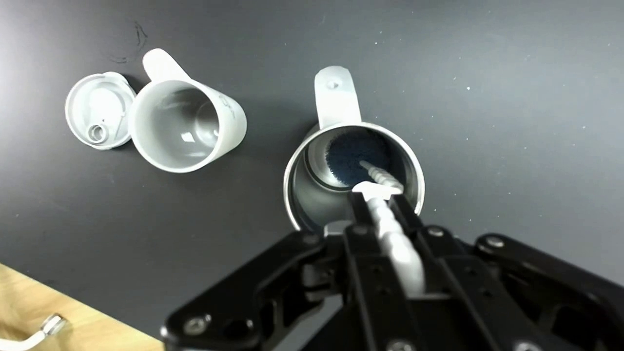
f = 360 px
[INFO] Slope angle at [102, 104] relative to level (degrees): 2
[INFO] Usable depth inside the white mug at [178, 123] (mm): 122
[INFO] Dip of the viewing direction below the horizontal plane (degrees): 80
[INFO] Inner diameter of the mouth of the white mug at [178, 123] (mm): 77
